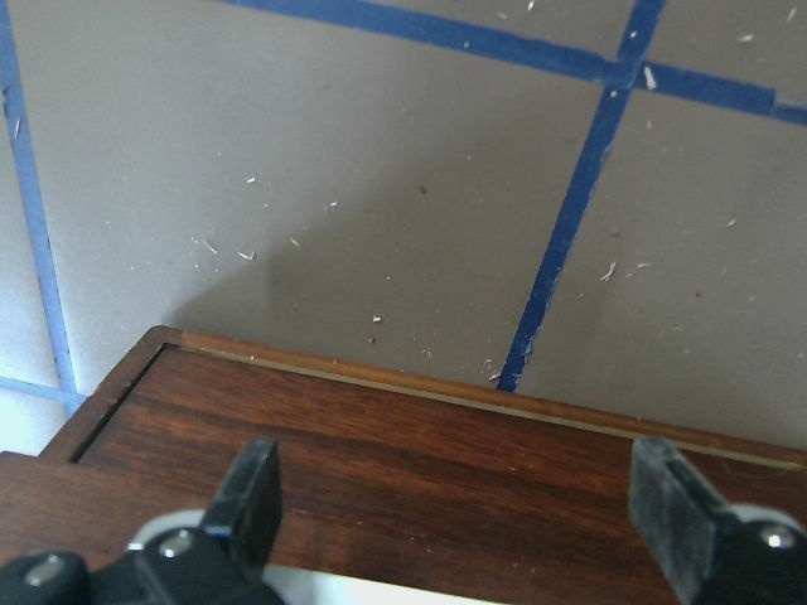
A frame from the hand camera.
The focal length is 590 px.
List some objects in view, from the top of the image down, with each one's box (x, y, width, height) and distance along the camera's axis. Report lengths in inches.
blue tape strip: [0, 0, 76, 393], 9.8 in
blue tape strip: [498, 0, 165, 392], 8.0 in
blue tape strip: [221, 0, 402, 82], 8.3 in
blue tape strip: [643, 62, 164, 63], 8.3 in
dark brown wooden cabinet: [0, 328, 807, 277], 9.6 in
blue tape strip: [0, 377, 86, 41], 13.5 in

